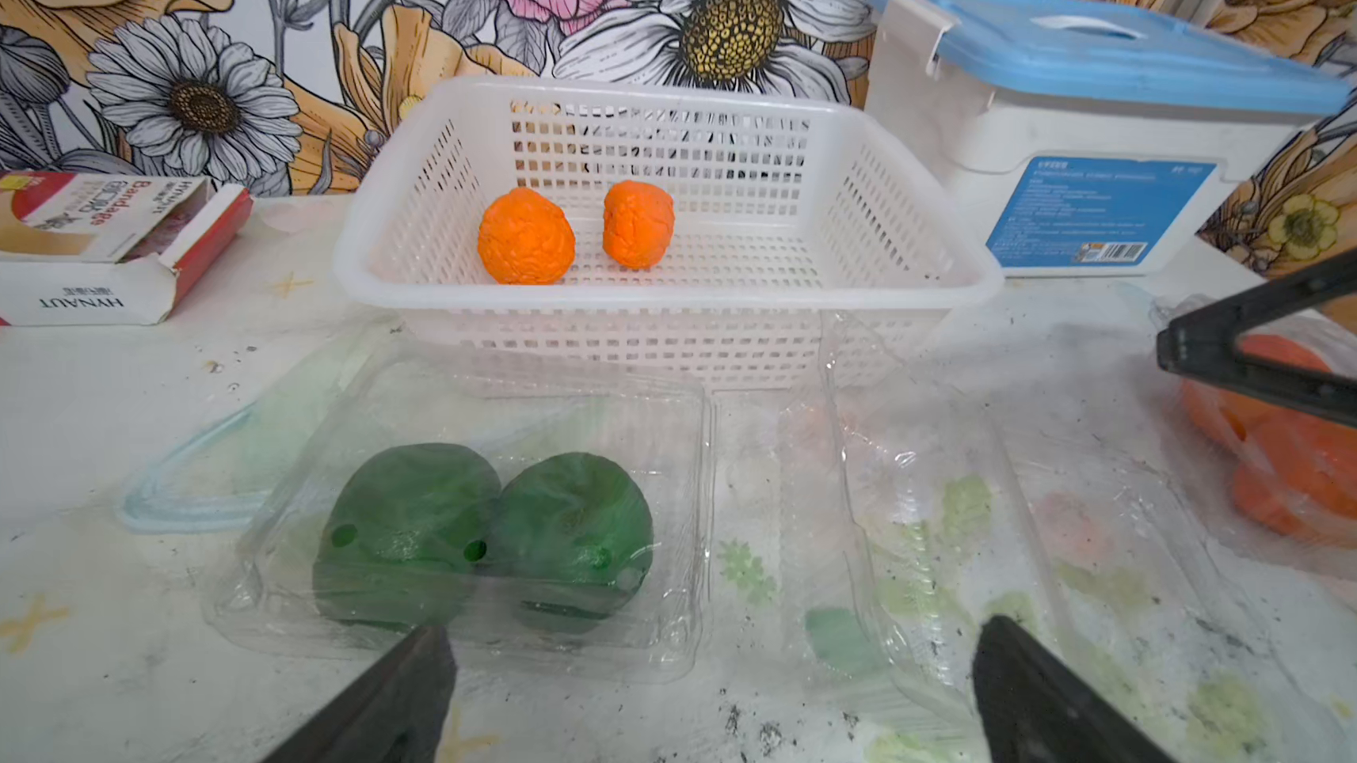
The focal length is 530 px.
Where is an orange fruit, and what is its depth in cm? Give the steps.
Pixel: (524, 229)
Edge pixels: (478, 236), (573, 236)
Size in pixels = 573 − 478 = 95 px
Physical size ≈ 6.3 cm
Distance from the camera = focal length × physical size / size in pixels = 530 × 6.3 / 95 = 35.1 cm
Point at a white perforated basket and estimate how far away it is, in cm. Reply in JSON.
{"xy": [813, 222], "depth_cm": 49.6}
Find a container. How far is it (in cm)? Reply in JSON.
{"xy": [1088, 119], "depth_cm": 38.6}
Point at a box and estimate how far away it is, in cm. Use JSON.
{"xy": [96, 248], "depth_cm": 31.9}
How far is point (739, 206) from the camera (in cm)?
48.8
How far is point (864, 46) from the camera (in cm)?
56.5
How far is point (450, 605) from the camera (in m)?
0.200
